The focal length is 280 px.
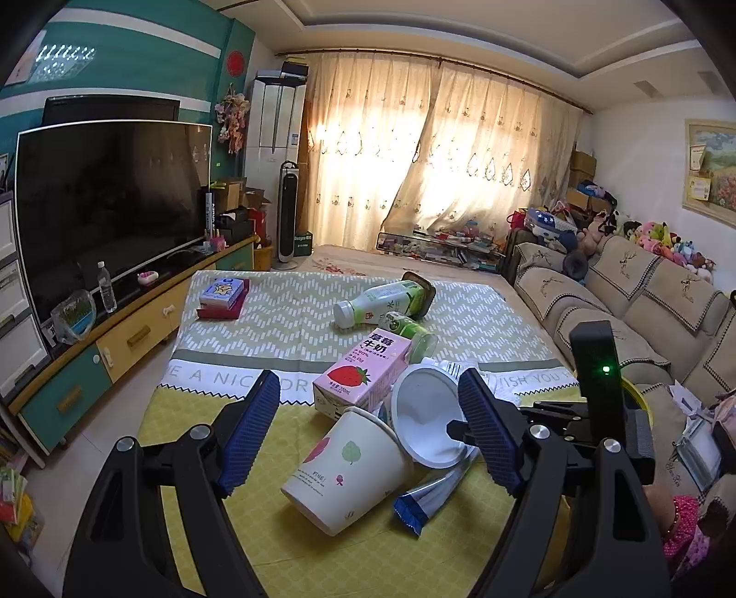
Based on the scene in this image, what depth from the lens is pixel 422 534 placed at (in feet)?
0.552

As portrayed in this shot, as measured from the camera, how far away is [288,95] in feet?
6.577

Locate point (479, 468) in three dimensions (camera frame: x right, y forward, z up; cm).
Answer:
(11.3, 22.9, -16.3)

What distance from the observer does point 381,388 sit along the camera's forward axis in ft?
0.907

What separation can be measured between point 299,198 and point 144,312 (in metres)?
1.980

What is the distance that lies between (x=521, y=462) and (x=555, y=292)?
6.403 feet

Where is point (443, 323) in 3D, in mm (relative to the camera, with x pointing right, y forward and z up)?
(136, 481, -35)

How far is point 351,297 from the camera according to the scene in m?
0.509

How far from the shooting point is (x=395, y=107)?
7.709 feet

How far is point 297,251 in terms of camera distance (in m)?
2.690

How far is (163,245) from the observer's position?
1431 mm

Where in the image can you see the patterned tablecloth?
(276, 318)

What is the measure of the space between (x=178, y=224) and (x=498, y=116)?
3041mm

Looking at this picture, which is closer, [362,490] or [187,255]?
[362,490]

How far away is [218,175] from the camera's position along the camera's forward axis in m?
2.050

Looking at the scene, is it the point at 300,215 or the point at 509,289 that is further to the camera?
the point at 300,215

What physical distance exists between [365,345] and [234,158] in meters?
2.599

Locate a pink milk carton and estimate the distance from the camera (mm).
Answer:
(359, 373), 271 mm

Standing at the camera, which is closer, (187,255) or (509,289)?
(187,255)
